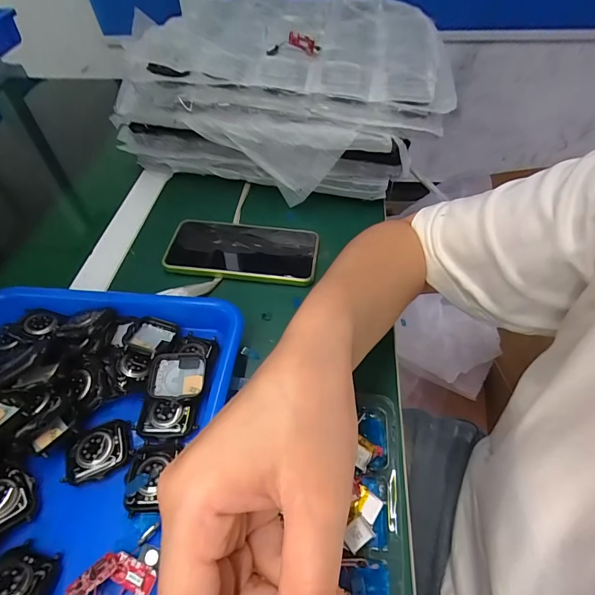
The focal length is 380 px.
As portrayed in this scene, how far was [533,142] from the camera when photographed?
3.453 feet

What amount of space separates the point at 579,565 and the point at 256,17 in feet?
1.951

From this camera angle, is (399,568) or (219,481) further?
(399,568)

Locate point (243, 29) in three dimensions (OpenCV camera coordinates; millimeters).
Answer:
(-65, -325, 456)

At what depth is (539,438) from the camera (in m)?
0.224

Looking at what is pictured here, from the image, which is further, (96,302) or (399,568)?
(96,302)

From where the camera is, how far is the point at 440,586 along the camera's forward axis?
13.84 inches

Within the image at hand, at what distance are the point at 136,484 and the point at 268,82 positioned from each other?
14.80 inches

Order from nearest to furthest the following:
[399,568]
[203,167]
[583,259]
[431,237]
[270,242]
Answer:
[583,259] → [399,568] → [431,237] → [203,167] → [270,242]

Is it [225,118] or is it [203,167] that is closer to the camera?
[225,118]

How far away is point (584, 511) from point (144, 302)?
332 millimetres

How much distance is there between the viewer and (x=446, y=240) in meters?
0.282

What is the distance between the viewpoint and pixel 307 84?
37.7 cm

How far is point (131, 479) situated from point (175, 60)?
39.7 cm

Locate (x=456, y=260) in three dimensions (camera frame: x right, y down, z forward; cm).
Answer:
(11.9, -2.7, 28.2)

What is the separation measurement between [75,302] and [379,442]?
0.291 m

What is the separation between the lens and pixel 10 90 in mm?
766

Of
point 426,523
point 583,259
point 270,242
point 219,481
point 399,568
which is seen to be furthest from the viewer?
point 270,242

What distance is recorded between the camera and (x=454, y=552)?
0.365 m

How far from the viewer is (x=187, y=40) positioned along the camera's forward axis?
43.0 cm

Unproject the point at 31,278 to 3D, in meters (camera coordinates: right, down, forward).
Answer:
(-0.718, -0.051, 1.018)

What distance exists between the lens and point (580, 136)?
1.083 meters

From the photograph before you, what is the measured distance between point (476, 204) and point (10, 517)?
1.209ft
